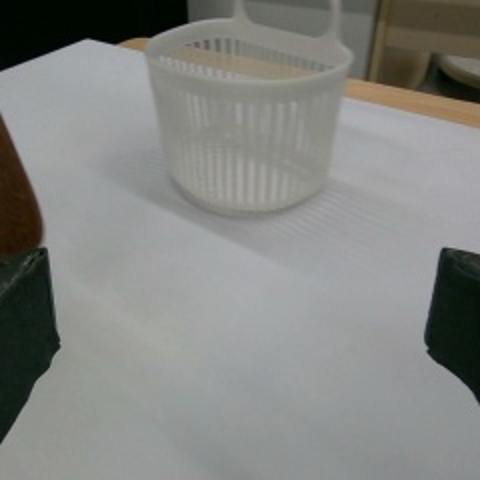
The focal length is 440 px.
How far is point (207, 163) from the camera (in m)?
0.279
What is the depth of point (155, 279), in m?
0.263
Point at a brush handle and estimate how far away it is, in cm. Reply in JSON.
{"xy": [1, 207], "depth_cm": 18.1}
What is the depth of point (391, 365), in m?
0.208
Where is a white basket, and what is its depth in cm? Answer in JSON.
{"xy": [275, 105], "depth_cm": 24.1}
